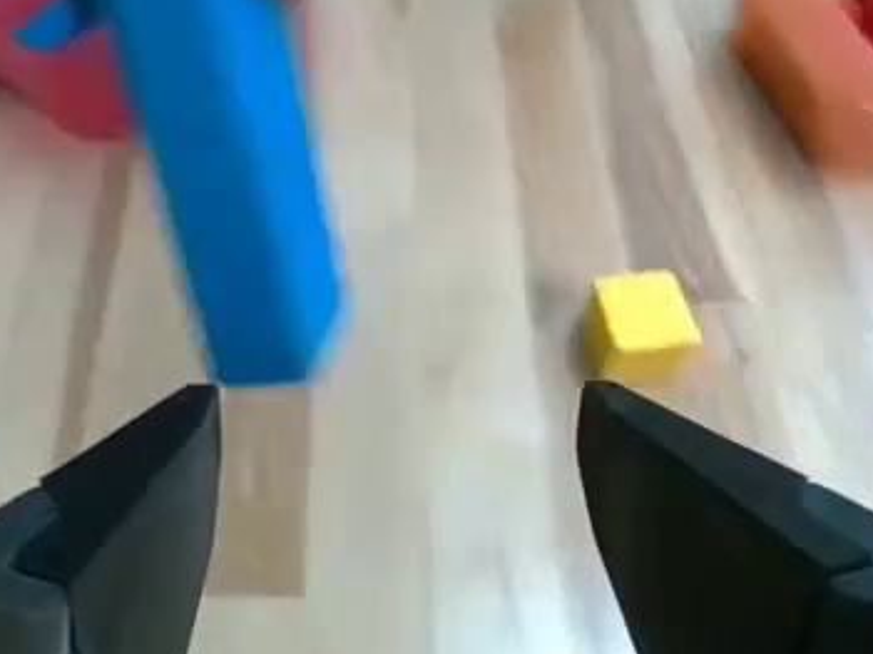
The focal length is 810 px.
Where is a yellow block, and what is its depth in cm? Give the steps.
Pixel: (640, 329)
Opposite edges: (585, 328), (697, 328)
Span in the image = 697 − 585 = 112 px
Actual span ≈ 3.8 cm
Distance from the camera = focal length × actual span ÷ span in the image = 810 × 3.8 ÷ 112 = 27.5 cm
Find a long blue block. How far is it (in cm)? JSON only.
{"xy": [197, 26], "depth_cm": 8.9}
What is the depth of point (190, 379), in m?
0.324
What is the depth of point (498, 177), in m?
0.364
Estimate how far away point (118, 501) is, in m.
0.072
